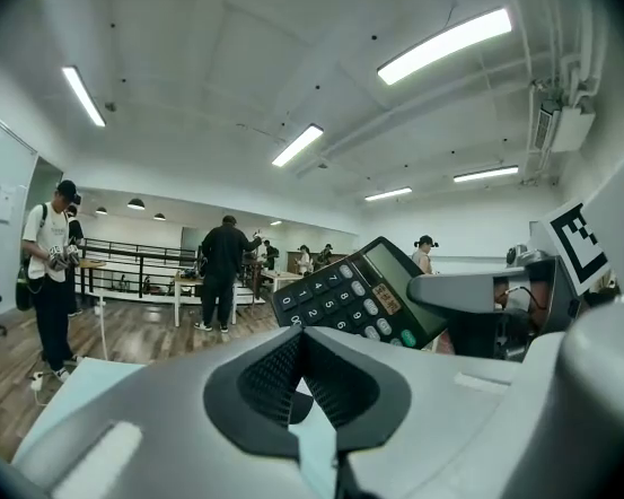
What's the camera's distance to the point at [460, 243]?
1. 0.90 meters
2. 3.64 meters
3. 1.81 meters
4. 7.32 meters
=> 2
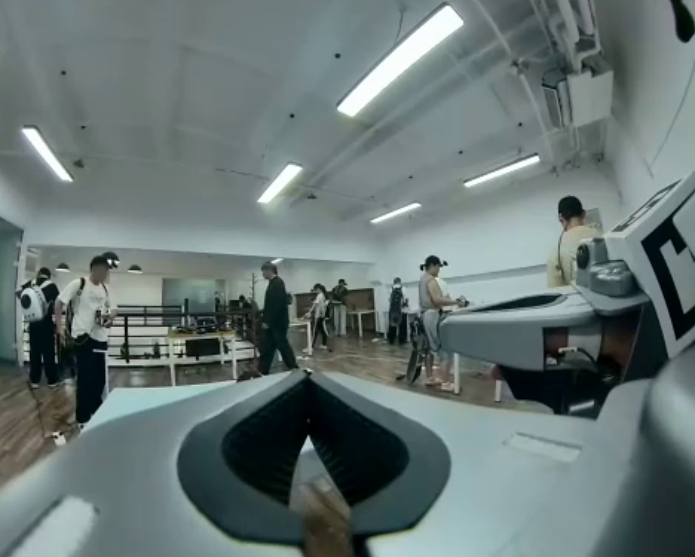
What's the camera's distance to the point at [156, 186]?
1. 3.08 meters
2. 1.51 meters
=> 1
